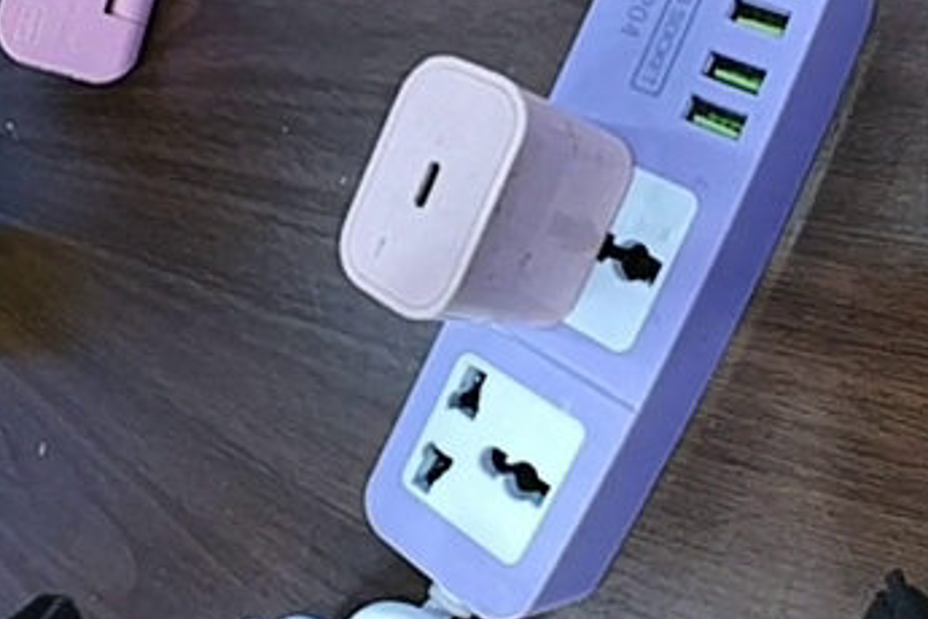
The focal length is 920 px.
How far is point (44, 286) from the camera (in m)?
0.344
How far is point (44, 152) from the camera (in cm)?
36.5
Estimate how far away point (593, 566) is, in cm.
18.2
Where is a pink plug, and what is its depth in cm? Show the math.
Position in the image: (488, 200)
Opposite edges: (436, 318), (532, 96)
Size in pixels = √((532 − 436)² + (318 − 96)²) = 242 px
Real size ≈ 3.9 cm
Distance = focal length × real size ÷ size in pixels = 920 × 3.9 ÷ 242 = 14.8 cm
